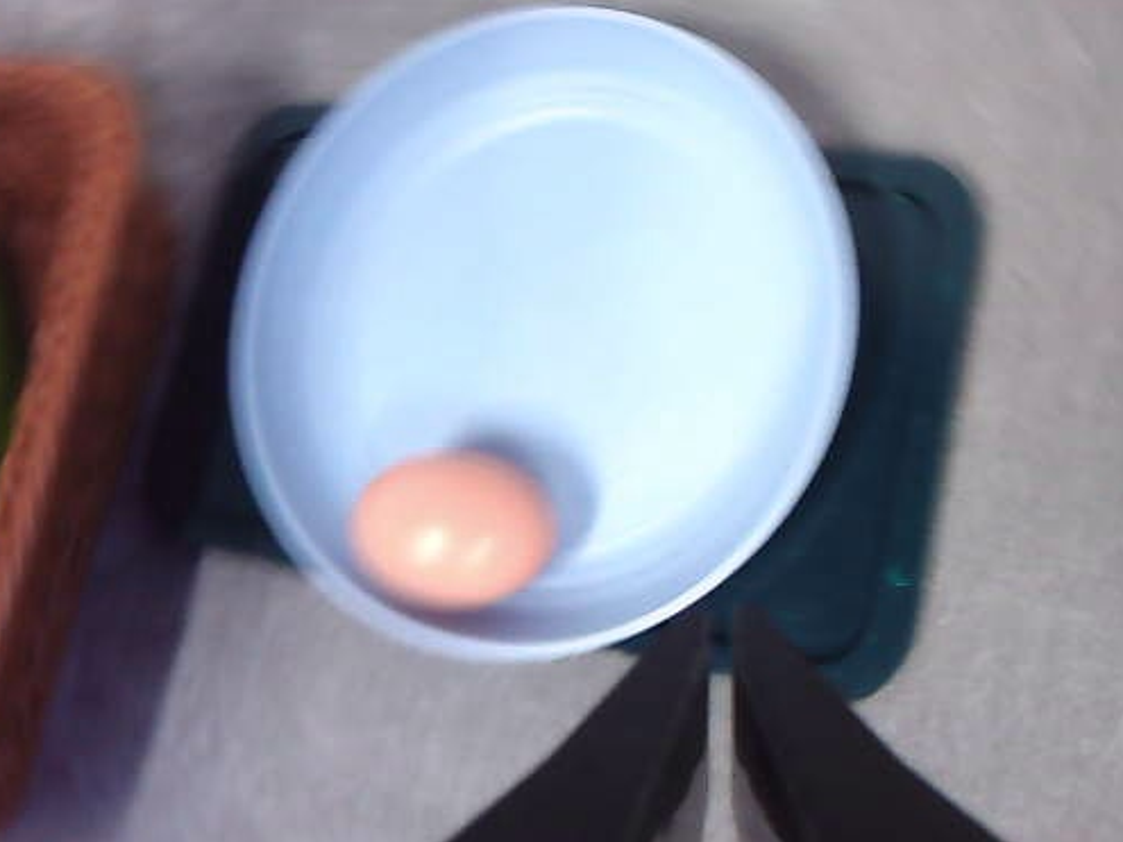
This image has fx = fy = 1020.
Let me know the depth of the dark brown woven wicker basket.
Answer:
32.0 cm
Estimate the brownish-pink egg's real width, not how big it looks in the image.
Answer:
5.8 cm
